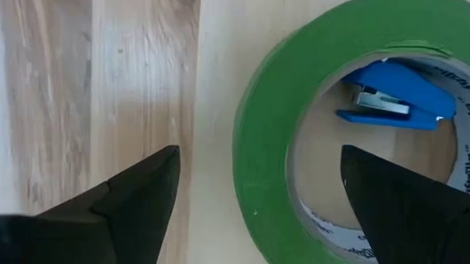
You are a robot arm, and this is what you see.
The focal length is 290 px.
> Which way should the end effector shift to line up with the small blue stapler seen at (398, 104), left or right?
right
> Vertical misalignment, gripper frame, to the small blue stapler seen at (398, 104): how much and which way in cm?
2.1 cm up
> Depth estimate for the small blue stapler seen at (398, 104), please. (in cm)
10.4 cm
